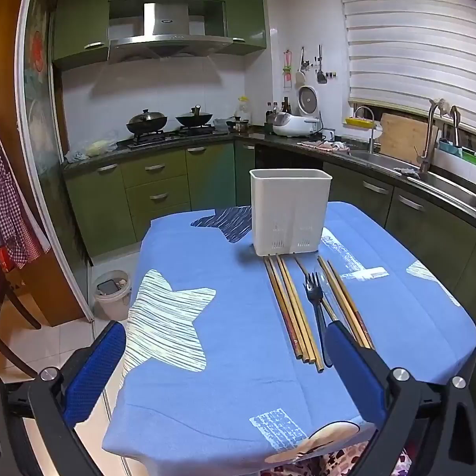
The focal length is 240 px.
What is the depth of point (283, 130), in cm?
146.8
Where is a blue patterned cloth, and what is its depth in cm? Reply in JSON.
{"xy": [242, 407], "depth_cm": 22.9}
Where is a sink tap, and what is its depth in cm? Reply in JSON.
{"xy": [371, 144], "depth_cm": 112.1}
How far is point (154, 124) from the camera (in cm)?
153.6
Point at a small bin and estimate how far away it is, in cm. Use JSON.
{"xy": [290, 198], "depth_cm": 39.9}
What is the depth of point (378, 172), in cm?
79.6
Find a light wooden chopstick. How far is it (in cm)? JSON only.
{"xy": [277, 289], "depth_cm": 38.5}
